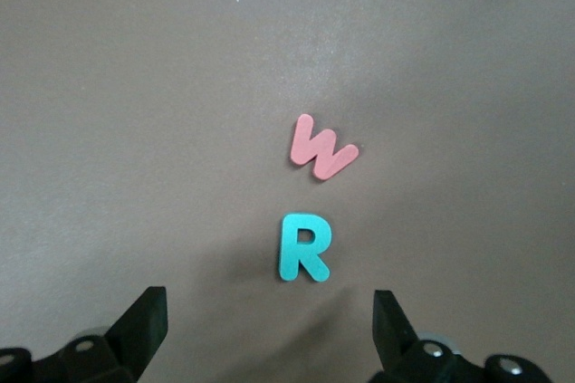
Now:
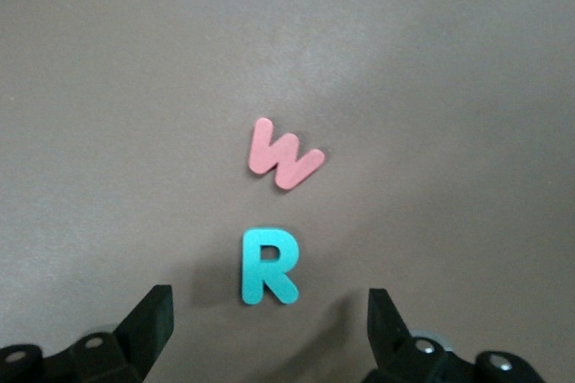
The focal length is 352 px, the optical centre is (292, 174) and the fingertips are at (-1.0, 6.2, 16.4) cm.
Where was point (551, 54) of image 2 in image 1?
[572, 64]
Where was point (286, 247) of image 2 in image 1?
[320, 231]
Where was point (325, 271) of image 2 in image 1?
[353, 254]
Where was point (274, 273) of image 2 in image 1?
[309, 254]
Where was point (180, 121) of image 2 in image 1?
[228, 115]
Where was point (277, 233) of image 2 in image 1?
[313, 218]
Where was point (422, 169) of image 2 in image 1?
[445, 167]
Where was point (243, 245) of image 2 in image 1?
[282, 228]
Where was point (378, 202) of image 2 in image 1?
[404, 194]
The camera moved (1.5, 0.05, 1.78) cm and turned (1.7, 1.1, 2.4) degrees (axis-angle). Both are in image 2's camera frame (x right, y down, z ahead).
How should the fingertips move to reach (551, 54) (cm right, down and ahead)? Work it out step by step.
Match in image 1: (572, 64)
Lens distortion: small
With the camera's turn undone = (572, 64) rotated by (-1.7, -1.1, -2.4) degrees = (554, 66)
Disparity in y = 66 − 54 = 12 px
Pixels from centre = 66 − 174 = -108 px
Depth = (focal length × move down − pixels from centre × move ahead) / disparity = (352 × 0.05 − (-108) × 1.78) / 12 = (17.6 − (-192.24)) / 12 = 209.84 / 12 = 17.5 cm
Right of the camera = (x − centre x) × depth / focal length = (551 − 292) × 17.5 / 352 = 12.9 cm
Down from the camera = (y − centre y) × depth / focal length = (54 − 174) × 17.5 / 352 = -6.0 cm
From the fingertips = (right, down, depth) − fingertips = (12.9, -6.0, 17.5) − (-1.0, 6.2, 16.4) = (13.9, -12.2, 1.1) cm
Would closing now pinch that exact spot? no
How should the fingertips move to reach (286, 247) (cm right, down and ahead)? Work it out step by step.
Match in image 1: (320, 231)
Lens distortion: small
With the camera's turn undone = (320, 231) rotated by (-1.7, -1.1, -2.4) degrees = (316, 241)
Disparity in x = 316 − 286 = 30 px
Pixels from centre = 316 − 292 = 24 px
Depth = (focal length × move right − pixels from centre × move ahead) / disparity = (352 × 1.5 − 24 × 1.78) / 30 = (528 − 42.72) / 30 = 485.28 / 30 = 16.2 cm
Right of the camera = (x − centre x) × depth / focal length = (286 − 292) × 16.2 / 352 = -0.3 cm
Down from the camera = (y − centre y) × depth / focal length = (247 − 174) × 16.2 / 352 = 3.4 cm
From the fingertips = (right, down, depth) − fingertips = (-0.3, 3.4, 16.2) − (-1.0, 6.2, 16.4) = (0.7, -2.8, -0.2) cm
Would closing now pinch that exact spot? no
